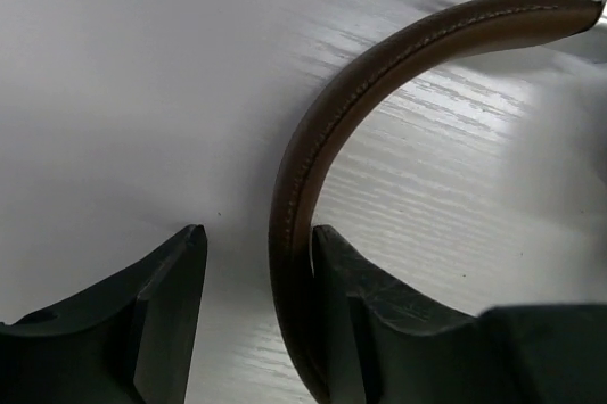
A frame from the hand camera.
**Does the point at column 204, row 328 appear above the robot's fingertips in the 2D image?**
no

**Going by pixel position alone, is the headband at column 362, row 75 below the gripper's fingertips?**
no

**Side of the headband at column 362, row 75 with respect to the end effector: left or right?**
right

